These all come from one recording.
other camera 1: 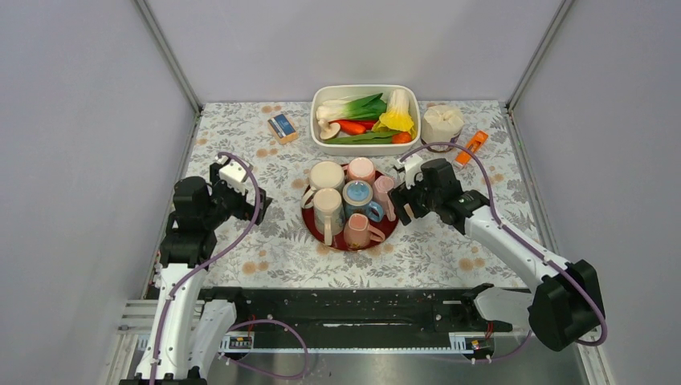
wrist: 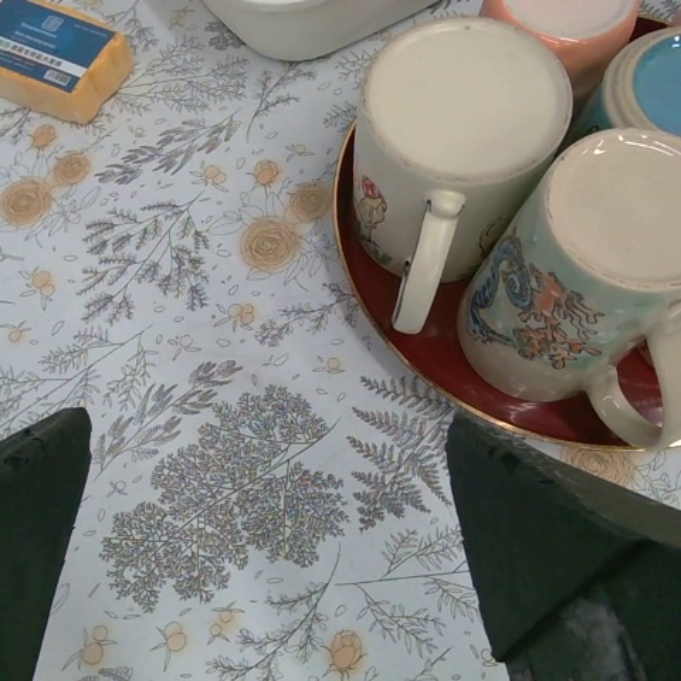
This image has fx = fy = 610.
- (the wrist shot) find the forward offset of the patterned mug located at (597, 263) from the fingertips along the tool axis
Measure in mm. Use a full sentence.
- The approach-axis offset between the TCP and the patterned mug located at (597, 263) is 92 millimeters.
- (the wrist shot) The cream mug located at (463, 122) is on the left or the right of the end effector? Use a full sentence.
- With the gripper as reference, the cream mug located at (463, 122) sits to the right.
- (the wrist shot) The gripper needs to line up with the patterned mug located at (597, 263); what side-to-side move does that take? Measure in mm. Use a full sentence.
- Measured sideways from the fingers, the position of the patterned mug located at (597, 263) is 126 millimeters right.
